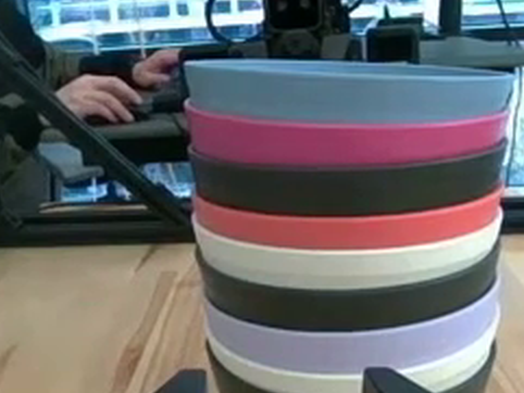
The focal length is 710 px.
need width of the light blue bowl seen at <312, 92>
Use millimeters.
about 22 mm

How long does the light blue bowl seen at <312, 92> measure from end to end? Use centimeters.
about 13.3 cm

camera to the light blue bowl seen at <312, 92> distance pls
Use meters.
about 0.269 m

